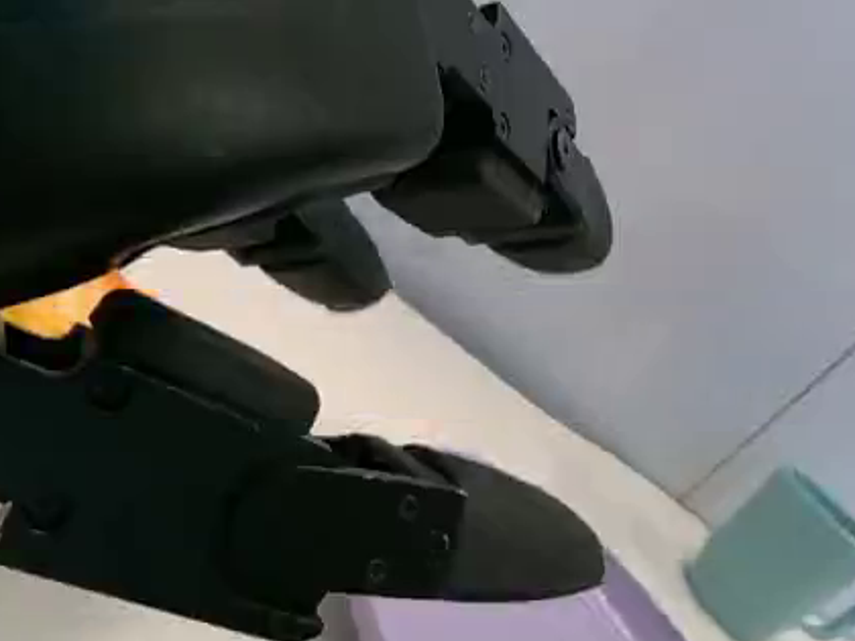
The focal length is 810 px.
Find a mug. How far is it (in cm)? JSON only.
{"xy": [790, 552], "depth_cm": 47.8}
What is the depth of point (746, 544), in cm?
49.8
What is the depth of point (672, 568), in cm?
52.2
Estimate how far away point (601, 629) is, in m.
0.378
